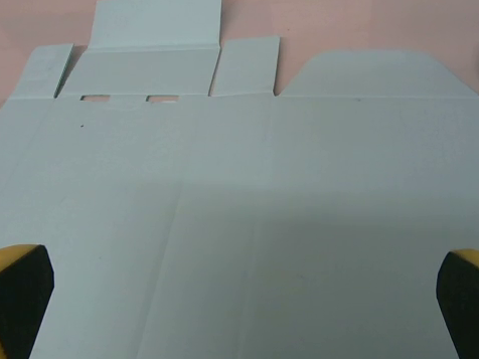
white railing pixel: No white railing in this image
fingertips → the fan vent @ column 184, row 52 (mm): Not in this picture
